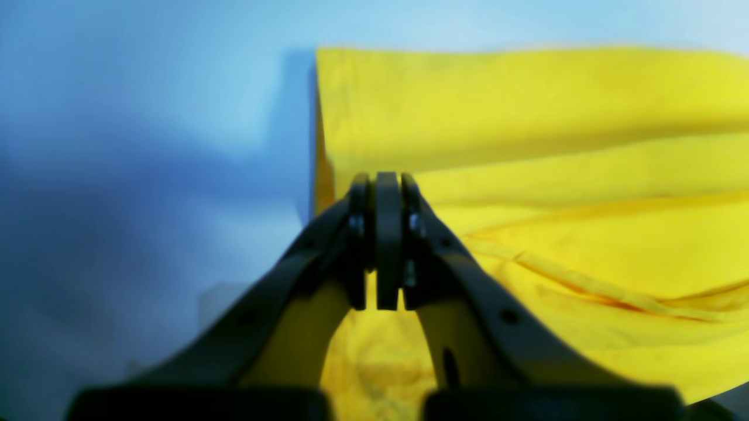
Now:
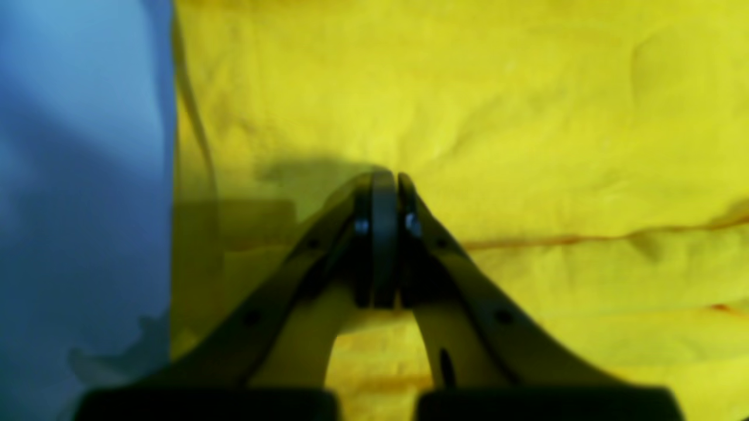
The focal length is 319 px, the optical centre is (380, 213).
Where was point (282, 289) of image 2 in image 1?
on the gripper
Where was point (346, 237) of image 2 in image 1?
on the gripper
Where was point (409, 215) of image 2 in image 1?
on the gripper
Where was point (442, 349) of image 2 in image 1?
on the gripper
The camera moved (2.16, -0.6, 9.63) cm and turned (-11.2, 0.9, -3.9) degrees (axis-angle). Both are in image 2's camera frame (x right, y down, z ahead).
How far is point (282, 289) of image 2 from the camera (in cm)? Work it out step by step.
In image 1: it moves with the camera, so can't triangulate
Estimated depth ≈ 7.1 cm
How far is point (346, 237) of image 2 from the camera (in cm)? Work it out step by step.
In image 1: it moves with the camera, so can't triangulate
Estimated depth ≈ 9.2 cm
